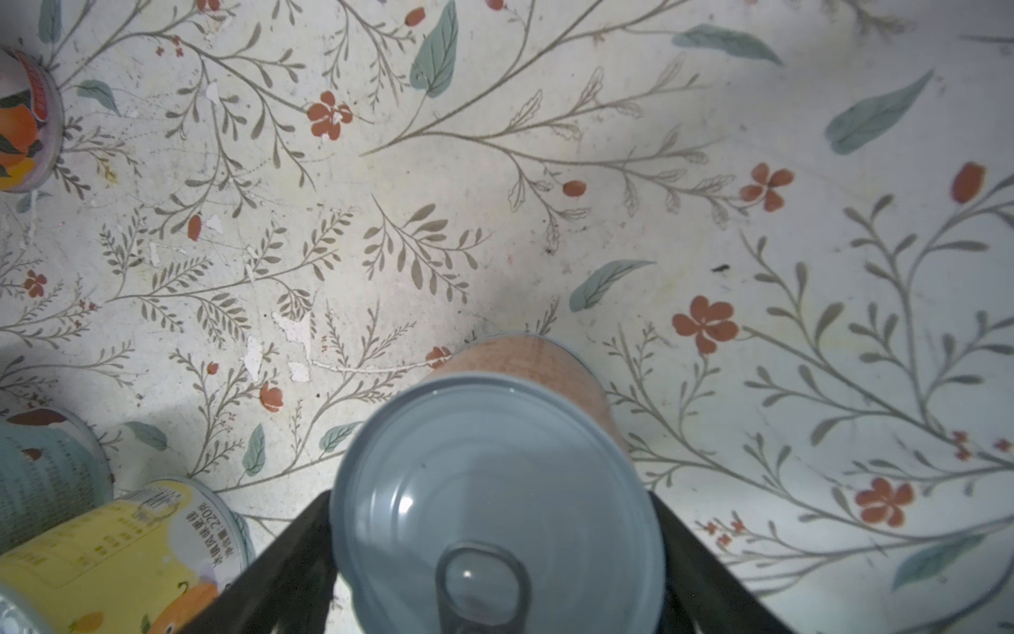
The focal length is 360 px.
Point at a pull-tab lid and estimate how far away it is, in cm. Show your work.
Location: (494, 522)
Opposite edges: (331, 503), (649, 503)
Size in pixels = 649 - 331 = 318 px
True size ≈ 7.1 cm
Depth = focal length * true size / size in pixels = 360 * 7.1 / 318 = 8.0 cm
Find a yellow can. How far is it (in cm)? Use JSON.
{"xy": [132, 566], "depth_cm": 13.1}
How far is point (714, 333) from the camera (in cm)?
12.4
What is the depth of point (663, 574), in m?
0.07
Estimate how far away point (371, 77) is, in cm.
14.1
